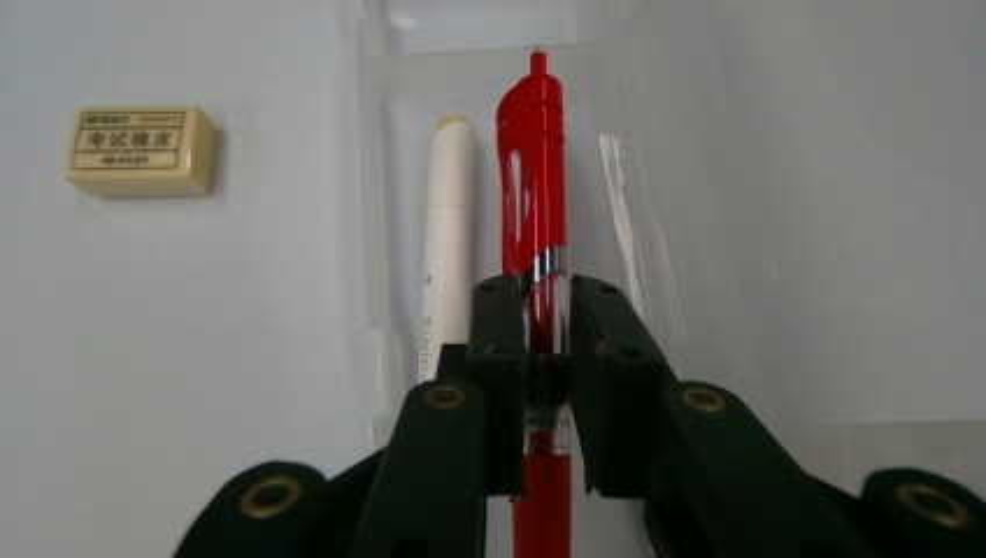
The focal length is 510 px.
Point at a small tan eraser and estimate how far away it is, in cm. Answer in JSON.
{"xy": [143, 149], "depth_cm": 13.6}
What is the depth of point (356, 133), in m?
0.154
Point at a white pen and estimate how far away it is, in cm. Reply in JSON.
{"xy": [447, 289], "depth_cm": 12.9}
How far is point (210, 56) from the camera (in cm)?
15.9
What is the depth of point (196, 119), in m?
0.140
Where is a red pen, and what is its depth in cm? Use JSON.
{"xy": [529, 112], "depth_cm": 9.6}
